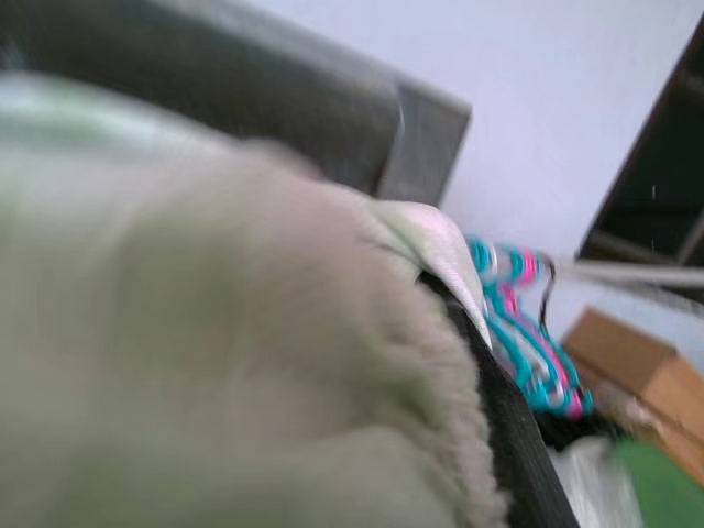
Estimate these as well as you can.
[request] Estimate the real-world distance between the spot at (72, 452) and the spot at (307, 499). No need to be exact.
[reply] About 2 in
[request] From this vantage point, how far off is the spot at (72, 452)? No need to be exact.
[reply] About 3 in
[request] Need depth of the spot at (44, 400) from the camera. No need to be exact.
[reply] About 3 in
[request] From this vantage point, how far off is the spot at (232, 468)? No need to be exact.
[reply] About 3 in
[request] Say the depth of the spot at (371, 460). No need to be exact.
[reply] About 3 in
[request] Check: the spot at (307, 499) nearer than 1.2 in to camera?
[reply] No
[request] Please tell me the depth of the spot at (31, 413) as seen from the camera. No need to be exact.
[reply] About 3 in
